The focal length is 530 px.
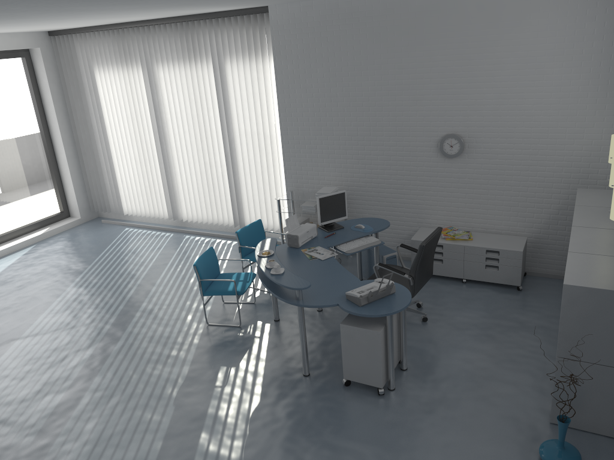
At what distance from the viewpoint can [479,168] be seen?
6058 mm

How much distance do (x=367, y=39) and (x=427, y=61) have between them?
0.75 m

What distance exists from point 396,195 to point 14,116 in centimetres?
623

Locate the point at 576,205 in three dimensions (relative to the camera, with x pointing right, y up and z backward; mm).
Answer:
(2500, 225, -4933)

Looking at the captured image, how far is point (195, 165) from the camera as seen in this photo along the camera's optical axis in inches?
317

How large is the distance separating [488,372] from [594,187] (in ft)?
8.00

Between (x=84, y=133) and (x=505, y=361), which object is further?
(x=84, y=133)

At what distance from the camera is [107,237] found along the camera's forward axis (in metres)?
8.62

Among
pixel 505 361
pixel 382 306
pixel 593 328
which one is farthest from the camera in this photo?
pixel 505 361

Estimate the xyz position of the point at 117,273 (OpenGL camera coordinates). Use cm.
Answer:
(-257, -59, -721)

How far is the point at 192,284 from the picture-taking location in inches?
263

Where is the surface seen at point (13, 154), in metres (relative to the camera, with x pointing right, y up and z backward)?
(-4.71, 1.22, -8.52)

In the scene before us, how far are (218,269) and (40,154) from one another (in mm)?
4905

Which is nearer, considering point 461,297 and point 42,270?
point 461,297

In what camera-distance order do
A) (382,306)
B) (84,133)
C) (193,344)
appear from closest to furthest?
(382,306) → (193,344) → (84,133)

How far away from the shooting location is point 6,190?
848cm

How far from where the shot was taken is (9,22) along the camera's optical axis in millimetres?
5651

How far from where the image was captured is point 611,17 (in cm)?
501

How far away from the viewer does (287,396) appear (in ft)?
14.7

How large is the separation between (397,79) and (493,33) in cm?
113

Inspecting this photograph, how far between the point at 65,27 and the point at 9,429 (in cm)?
590

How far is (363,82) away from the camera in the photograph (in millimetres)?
6344

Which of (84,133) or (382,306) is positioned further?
(84,133)
